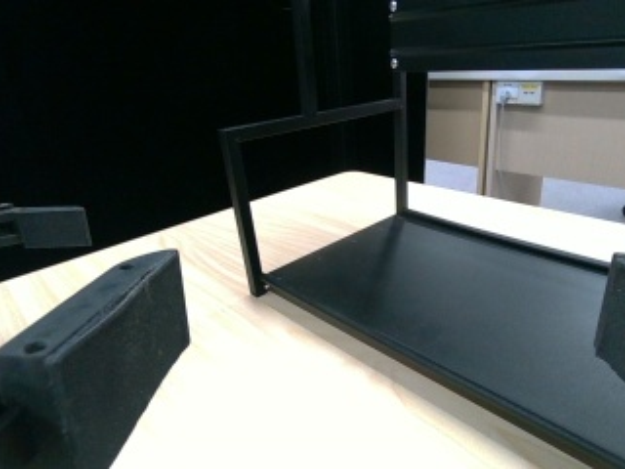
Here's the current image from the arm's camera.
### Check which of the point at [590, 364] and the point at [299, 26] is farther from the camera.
The point at [299, 26].

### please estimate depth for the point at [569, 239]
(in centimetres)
40.0 cm.

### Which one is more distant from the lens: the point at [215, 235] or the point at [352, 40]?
The point at [352, 40].

